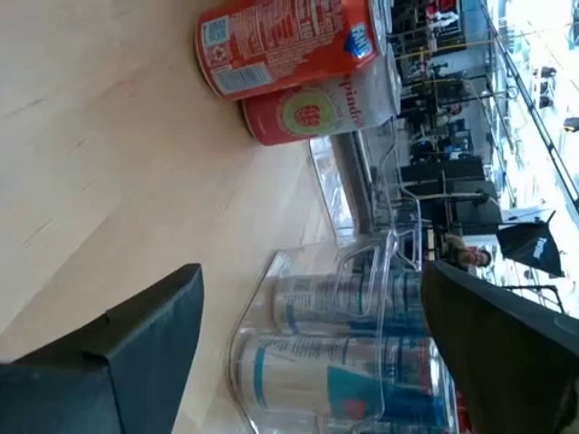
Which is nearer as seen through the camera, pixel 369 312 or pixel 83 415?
pixel 83 415

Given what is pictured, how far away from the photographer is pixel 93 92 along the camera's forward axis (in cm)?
18.8

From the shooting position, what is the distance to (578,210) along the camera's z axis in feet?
12.626

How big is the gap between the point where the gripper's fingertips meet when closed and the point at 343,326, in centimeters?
20.5

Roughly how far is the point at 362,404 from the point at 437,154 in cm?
434.6

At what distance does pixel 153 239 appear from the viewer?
0.718 ft

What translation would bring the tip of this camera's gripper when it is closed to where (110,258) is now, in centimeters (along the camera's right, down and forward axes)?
(-9.4, 0.3, 7.9)

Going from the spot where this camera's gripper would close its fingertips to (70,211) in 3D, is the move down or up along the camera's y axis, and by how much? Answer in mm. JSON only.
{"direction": "up", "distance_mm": 20}

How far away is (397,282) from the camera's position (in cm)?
30.6

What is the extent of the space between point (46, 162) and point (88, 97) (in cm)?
4.2

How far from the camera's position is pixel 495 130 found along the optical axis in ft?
14.235

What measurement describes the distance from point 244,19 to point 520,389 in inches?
9.85

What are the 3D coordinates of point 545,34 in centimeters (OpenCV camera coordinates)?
(272.3, -194.6, 423.1)

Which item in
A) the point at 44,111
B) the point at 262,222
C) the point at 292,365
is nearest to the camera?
the point at 44,111

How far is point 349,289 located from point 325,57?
0.567ft

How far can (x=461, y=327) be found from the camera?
8.9 centimetres

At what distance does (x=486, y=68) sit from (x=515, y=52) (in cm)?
46.0

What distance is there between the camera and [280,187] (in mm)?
398

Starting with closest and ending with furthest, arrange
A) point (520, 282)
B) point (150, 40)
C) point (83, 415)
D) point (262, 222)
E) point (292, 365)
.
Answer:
point (83, 415) < point (150, 40) < point (292, 365) < point (262, 222) < point (520, 282)

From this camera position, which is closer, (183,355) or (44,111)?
(183,355)

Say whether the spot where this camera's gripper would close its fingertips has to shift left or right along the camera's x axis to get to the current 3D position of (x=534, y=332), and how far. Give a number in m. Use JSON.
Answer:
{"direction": "right", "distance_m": 0.036}

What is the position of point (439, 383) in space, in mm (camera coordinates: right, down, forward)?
(89, 99, 236)

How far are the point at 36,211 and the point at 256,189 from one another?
20.5cm

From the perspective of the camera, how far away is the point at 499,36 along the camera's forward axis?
420.7 centimetres

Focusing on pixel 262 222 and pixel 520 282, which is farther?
pixel 520 282

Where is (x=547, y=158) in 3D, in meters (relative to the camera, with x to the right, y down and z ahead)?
(2.666, -0.608, 4.142)

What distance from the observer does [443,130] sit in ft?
14.284
